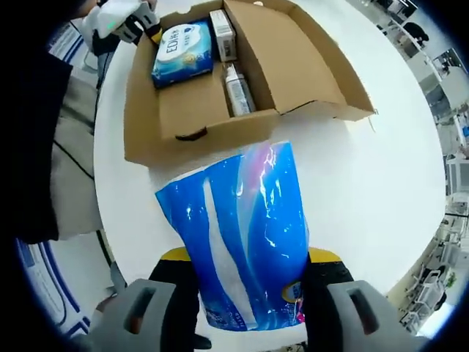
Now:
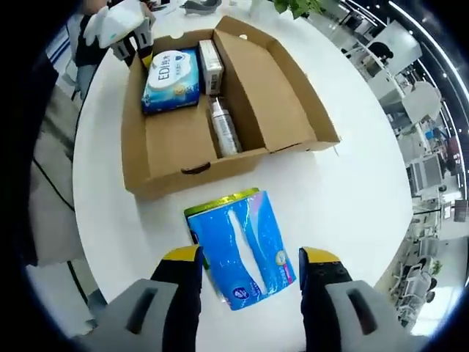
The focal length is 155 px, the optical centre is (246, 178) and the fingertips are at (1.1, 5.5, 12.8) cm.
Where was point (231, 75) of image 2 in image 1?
[242, 38]
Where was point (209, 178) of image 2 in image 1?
[216, 147]
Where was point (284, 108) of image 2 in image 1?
[306, 69]
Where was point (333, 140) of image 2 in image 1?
[366, 109]
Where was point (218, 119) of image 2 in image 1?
[230, 84]
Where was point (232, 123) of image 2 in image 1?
[246, 87]
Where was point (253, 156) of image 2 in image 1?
[258, 118]
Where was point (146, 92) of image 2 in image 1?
[156, 65]
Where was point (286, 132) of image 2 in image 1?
[303, 92]
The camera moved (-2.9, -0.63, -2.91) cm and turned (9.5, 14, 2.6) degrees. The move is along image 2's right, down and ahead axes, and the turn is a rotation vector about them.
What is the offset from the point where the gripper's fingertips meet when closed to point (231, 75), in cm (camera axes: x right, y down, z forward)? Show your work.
Match in image 1: (242, 38)
Lens distortion: large, but it has little effect on this depth
With the camera's turn undone = (242, 38) rotated by (-9.5, -14, -2.6) degrees = (201, 76)
Shift in x = 201 - 231 = -30 px
Pixels from centre = 201 - 246 = -45 px
Depth = (focal length * move right - pixels from centre * move ahead) / shift = (155 * (-2.9) - (-45) * (-2.91)) / (-30) = (-449.5 - 130.95) / (-30) = -580.45 / (-30) = 19.3 cm
Right of the camera ~ -2.2 cm
Down from the camera ~ -15.5 cm
From the fingertips = (right, down, depth) - fingertips = (-2.2, -15.5, 19.3) - (1.1, 5.5, 12.8) = (-3.3, -21.0, 6.5) cm
Would the fingertips close on that exact spot? no
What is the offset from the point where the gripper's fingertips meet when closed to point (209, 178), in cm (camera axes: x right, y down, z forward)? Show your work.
Match in image 1: (216, 147)
Lens distortion: small
With the camera's turn undone = (216, 147) rotated by (-9.5, -14, -2.6) degrees = (174, 174)
Shift in x = 174 - 209 = -35 px
Pixels from centre = 174 - 246 = -72 px
Depth = (focal length * move right - pixels from centre * move ahead) / shift = (155 * (-2.9) - (-72) * (-2.91)) / (-35) = (-449.5 - 209.52) / (-35) = -659.02 / (-35) = 18.8 cm
Right of the camera = (x - centre x) * depth / focal length = (209 - 246) * 18.8 / 155 = -4.5 cm
Down from the camera = (y - centre y) * depth / focal length = (178 - 178) * 18.8 / 155 = 0.0 cm
From the fingertips = (right, down, depth) - fingertips = (-4.5, 0.0, 18.8) - (1.1, 5.5, 12.8) = (-5.6, -5.5, 6.0) cm
Would the fingertips close on that exact spot? no
